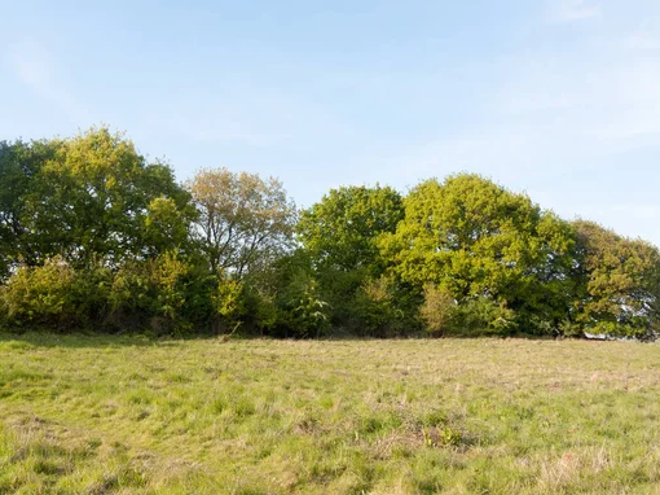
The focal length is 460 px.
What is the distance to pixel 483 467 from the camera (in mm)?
6854

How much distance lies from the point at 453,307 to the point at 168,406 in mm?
30504

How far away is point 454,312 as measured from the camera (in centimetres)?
3699

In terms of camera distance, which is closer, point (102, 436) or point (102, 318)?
point (102, 436)

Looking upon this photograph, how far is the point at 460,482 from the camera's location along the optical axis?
6.09 metres

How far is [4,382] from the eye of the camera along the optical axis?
11.2 metres

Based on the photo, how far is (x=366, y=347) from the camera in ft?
85.3

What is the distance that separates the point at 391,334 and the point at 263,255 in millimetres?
12216

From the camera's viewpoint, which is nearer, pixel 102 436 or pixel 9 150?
pixel 102 436

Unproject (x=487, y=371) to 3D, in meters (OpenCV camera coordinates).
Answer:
(5.84, 4.61, 17.13)

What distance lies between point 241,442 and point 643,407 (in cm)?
959

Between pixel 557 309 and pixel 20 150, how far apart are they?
43.3 meters

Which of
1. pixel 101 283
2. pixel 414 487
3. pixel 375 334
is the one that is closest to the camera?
pixel 414 487

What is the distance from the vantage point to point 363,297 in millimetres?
36557

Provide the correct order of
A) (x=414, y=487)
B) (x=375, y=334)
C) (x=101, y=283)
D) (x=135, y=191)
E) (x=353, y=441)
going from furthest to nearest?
(x=375, y=334) → (x=135, y=191) → (x=101, y=283) → (x=353, y=441) → (x=414, y=487)

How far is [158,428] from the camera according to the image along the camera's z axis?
8.60 meters

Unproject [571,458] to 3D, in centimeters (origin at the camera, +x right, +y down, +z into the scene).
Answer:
(355, 310, 680)

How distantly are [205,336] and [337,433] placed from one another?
2232 centimetres

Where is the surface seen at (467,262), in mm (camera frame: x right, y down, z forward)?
(11419, 1253, 38209)

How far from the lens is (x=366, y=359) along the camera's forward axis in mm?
20238

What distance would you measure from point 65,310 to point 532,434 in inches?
981

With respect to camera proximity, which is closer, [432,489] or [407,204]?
[432,489]

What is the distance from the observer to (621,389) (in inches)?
530
